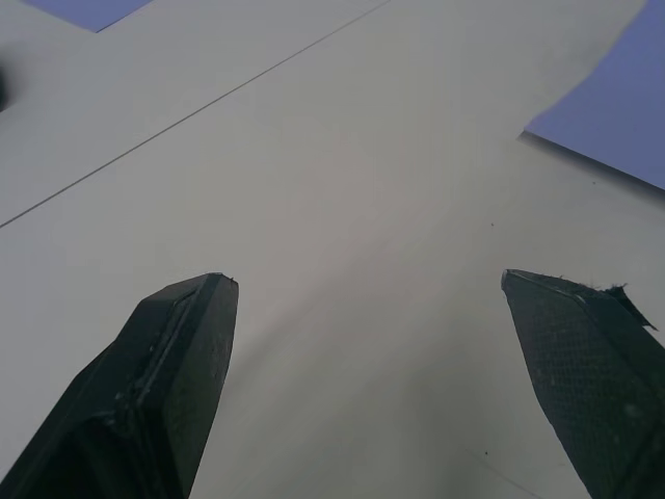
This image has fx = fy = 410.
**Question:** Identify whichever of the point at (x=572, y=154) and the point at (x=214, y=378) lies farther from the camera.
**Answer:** The point at (x=572, y=154) sits farther back.

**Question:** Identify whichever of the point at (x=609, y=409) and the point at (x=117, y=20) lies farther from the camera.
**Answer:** The point at (x=117, y=20) sits farther back.

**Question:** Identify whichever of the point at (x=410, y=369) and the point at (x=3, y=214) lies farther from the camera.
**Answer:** The point at (x=3, y=214) sits farther back.

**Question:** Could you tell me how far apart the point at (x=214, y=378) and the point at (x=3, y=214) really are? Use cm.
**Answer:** Approximately 20.5 centimetres.

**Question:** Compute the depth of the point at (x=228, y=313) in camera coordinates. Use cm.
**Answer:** 9.3 centimetres, roughly.

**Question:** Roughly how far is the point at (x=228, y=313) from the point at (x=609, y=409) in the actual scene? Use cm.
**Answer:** Just about 7.4 centimetres.

